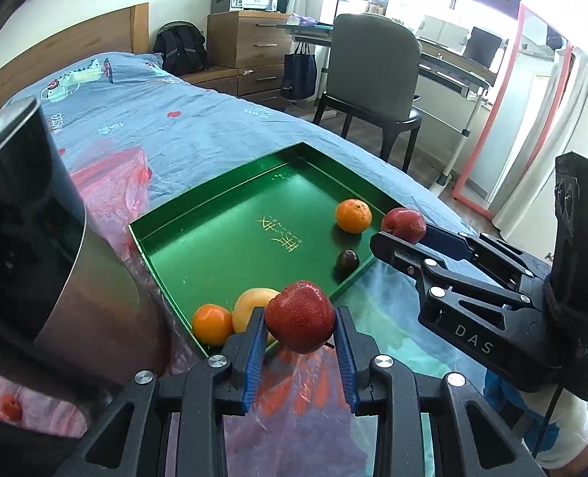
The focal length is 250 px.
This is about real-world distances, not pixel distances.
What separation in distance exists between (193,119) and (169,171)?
244 mm

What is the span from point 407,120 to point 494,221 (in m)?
0.888

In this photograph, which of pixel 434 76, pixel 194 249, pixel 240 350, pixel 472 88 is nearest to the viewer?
pixel 240 350

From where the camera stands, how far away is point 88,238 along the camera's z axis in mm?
105

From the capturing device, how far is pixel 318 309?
106 mm

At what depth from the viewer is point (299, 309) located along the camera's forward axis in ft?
0.342

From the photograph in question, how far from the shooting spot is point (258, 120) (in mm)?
531

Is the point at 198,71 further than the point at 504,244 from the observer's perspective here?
Yes

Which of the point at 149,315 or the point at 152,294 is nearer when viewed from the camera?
the point at 149,315

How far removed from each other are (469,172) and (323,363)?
4.978 feet

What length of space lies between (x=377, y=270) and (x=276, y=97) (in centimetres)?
178.8

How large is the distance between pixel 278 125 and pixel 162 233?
0.358 meters

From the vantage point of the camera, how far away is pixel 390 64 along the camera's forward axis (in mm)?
745

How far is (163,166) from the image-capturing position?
38.2cm

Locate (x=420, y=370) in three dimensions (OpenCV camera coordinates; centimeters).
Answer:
(13.0, 13.5, 20.6)

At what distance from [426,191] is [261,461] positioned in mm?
469

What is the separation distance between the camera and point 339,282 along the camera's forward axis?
0.877 feet

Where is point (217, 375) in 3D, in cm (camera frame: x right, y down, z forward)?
(-2.5, 4.4, 6.8)

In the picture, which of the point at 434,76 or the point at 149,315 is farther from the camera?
the point at 434,76

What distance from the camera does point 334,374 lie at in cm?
19.7

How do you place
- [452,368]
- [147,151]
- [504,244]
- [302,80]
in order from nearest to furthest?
[504,244] → [452,368] → [147,151] → [302,80]

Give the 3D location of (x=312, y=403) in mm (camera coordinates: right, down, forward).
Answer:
(15, 140, 178)

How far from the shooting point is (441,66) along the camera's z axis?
682mm
